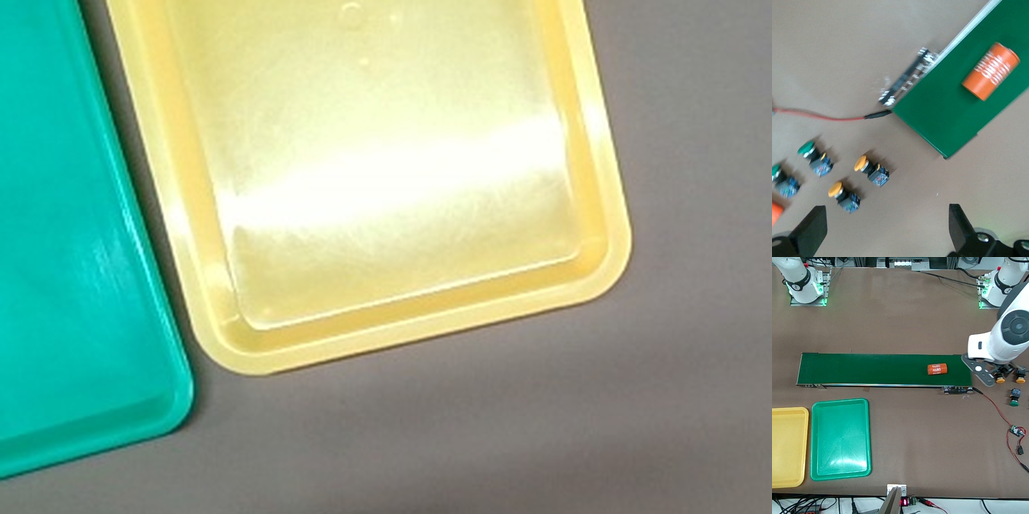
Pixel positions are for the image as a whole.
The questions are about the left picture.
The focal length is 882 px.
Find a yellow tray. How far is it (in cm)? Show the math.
Location: (353, 69)
Edges: (133, 99), (581, 3)
Size in pixels = sqrt((581 - 133)**2 + (99 - 3)**2) = 458 px
Physical size ~ 26.5 cm
Distance from the camera = focal length * physical size / size in pixels = 882 * 26.5 / 458 = 51.0 cm
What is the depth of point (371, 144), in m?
0.536
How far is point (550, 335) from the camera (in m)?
0.551
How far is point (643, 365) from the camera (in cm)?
55.5
